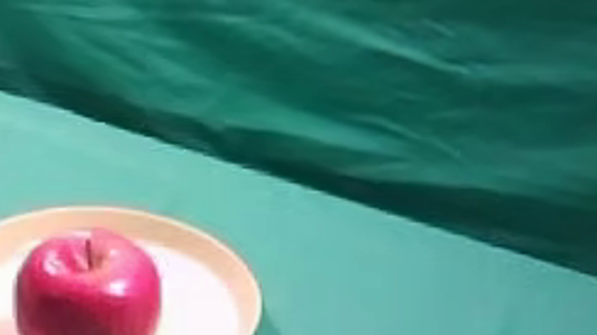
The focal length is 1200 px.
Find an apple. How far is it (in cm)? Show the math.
Position in the image: (89, 299)
Endpoints: (15, 308), (160, 308)
Size in the image = 160 - 15 = 145 px
Physical size ~ 7.4 cm
Depth = focal length * physical size / size in the image = 1200 * 7.4 / 145 = 61.2 cm
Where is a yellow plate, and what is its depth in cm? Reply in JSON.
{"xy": [204, 333], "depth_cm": 68.6}
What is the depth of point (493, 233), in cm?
83.1
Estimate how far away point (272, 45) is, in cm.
85.8
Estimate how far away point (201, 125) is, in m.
0.914
